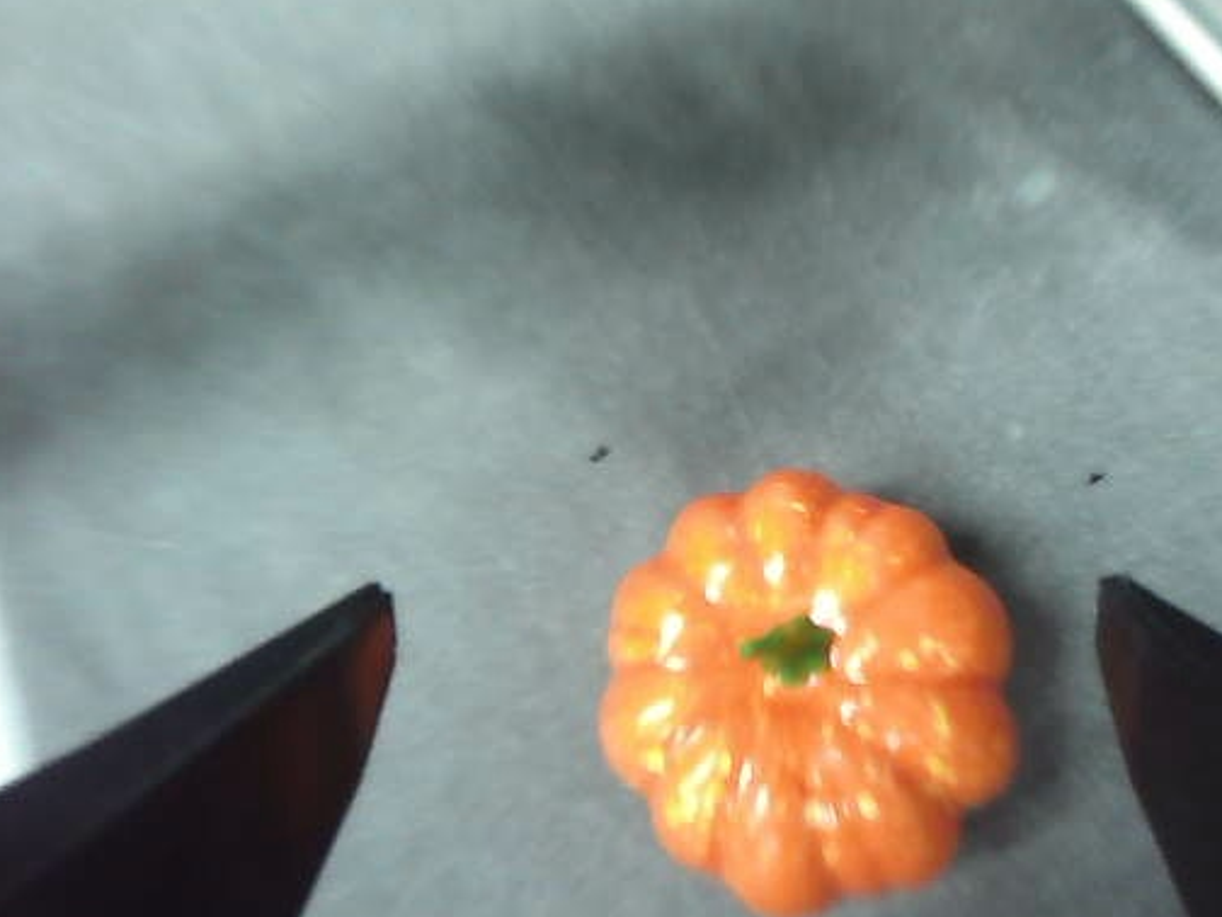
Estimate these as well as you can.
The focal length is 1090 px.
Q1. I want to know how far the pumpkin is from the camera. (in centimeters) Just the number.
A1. 20

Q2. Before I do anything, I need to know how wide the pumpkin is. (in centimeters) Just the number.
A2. 8

